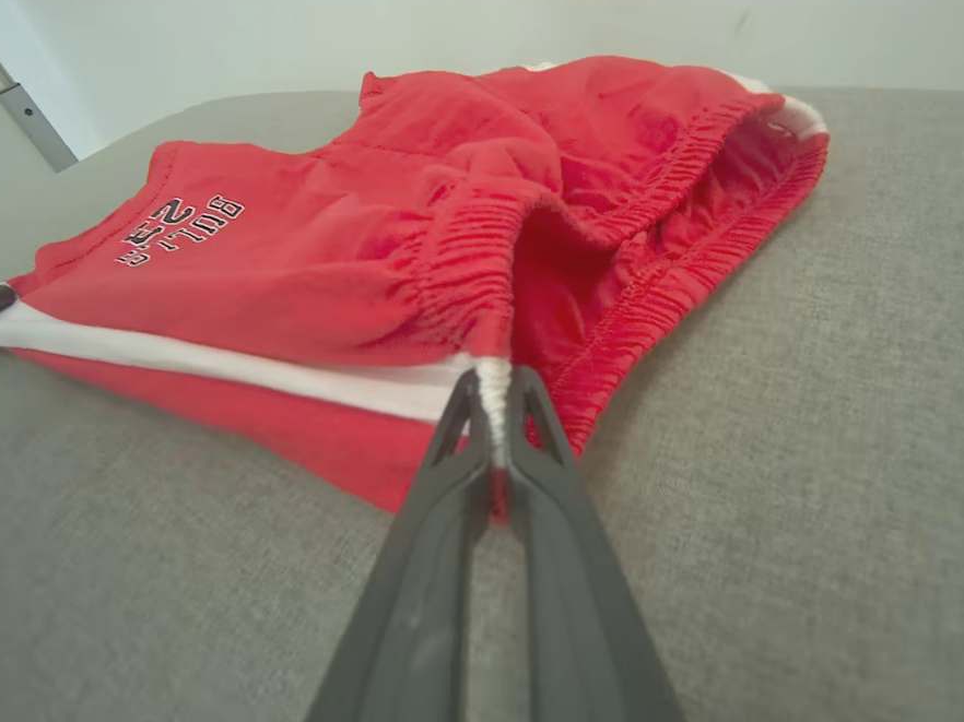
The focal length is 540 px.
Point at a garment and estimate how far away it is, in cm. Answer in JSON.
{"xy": [532, 206], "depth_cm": 14.3}
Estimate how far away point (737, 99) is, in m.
0.189
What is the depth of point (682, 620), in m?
0.111
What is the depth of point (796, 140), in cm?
19.9
